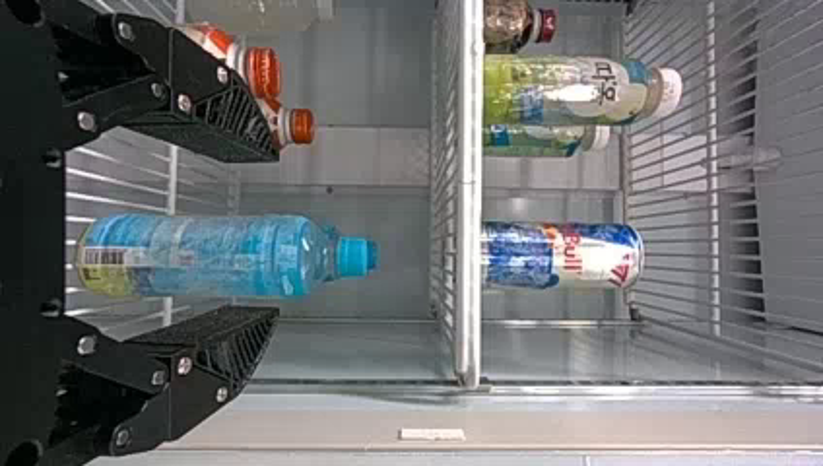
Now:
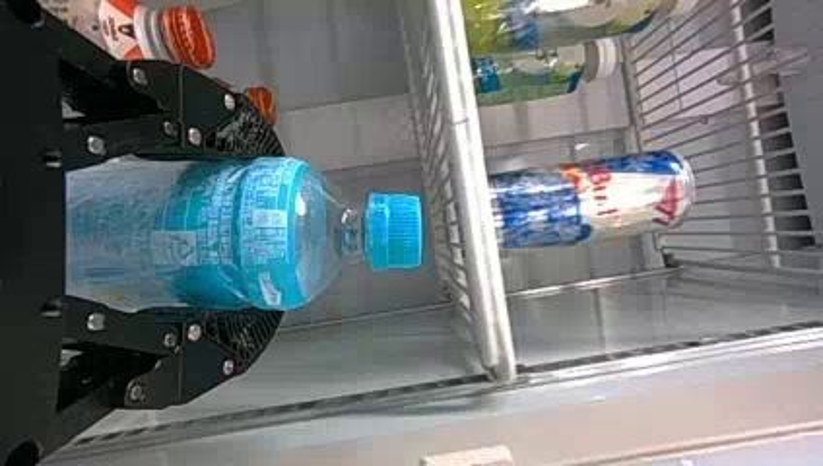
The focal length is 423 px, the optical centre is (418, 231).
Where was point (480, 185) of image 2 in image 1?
[475, 233]
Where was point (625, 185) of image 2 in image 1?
[590, 248]
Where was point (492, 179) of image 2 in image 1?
[486, 226]
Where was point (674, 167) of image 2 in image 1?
[630, 241]
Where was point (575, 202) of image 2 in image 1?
[549, 255]
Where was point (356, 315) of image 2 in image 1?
[350, 317]
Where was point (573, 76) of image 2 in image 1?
[571, 145]
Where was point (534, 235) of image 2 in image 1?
[512, 276]
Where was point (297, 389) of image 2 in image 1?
[300, 369]
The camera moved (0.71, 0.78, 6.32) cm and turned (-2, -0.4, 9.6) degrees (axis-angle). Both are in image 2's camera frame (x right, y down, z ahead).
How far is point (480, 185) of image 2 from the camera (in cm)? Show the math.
In image 1: (475, 233)
Lens distortion: small
Corrected for the turn = (475, 233) rotated by (2, 0.4, -9.6) degrees = (476, 208)
Parallax in y = 208 - 185 = 23 px
Pixels from centre = 208 - 231 = -23 px
Depth = (focal length · move down - pixels from centre · move ahead) / parallax = (423 · 0.78 - (-23) · 6.32) / 23 = (329.94 - (-145.36)) / 23 = 475.3 / 23 = 20.7 cm
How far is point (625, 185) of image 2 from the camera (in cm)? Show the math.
In image 1: (590, 248)
Lens distortion: small
Corrected for the turn = (590, 248) rotated by (2, 0.4, -9.6) degrees = (593, 204)
Parallax in x = 593 - 625 = -32 px
Pixels from centre = 593 - 418 = 175 px
Depth = (focal length · move right - pixels from centre · move ahead) / parallax = (423 · 0.71 - 175 · 6.32) / (-32) = (300.33 - 1106) / (-32) = -805.67 / (-32) = 25.2 cm
